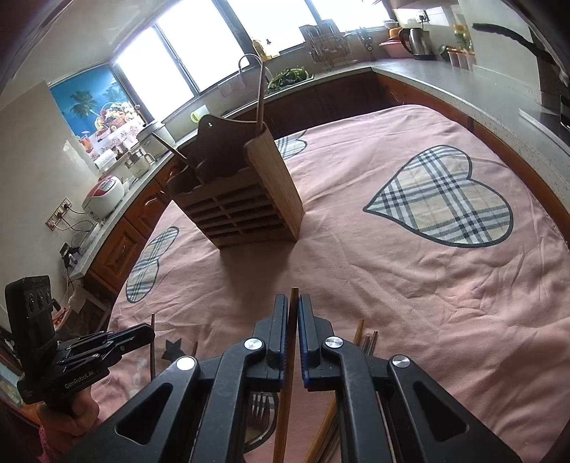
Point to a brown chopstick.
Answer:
[289,363]

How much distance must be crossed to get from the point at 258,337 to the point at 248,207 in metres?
0.196

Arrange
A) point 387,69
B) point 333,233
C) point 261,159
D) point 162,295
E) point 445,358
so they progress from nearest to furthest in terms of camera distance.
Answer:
point 445,358 → point 261,159 → point 333,233 → point 162,295 → point 387,69

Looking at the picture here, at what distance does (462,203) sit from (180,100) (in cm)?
250.8

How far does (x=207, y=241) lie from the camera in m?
0.376

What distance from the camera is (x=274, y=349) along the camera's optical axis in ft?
0.249

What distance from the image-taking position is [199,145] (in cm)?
26.8

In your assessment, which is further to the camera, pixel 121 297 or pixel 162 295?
pixel 121 297

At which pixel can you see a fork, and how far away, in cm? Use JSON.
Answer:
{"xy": [259, 409], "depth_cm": 16.2}

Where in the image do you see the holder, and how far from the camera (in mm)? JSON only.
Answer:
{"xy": [242, 193], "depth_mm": 243}

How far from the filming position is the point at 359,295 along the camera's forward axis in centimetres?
20.0

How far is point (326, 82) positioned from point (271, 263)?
1.214 m

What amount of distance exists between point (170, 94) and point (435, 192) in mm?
2541

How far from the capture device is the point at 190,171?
11.38 inches

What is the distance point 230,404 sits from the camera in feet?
0.161

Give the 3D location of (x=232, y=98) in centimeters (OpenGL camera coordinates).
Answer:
(-49.4, 126.5, -155.0)

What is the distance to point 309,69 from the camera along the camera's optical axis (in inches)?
50.99

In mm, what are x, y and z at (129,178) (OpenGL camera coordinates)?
(-1263, 520, -1338)

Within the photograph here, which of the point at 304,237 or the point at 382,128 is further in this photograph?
the point at 382,128

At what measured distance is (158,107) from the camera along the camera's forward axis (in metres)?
1.761
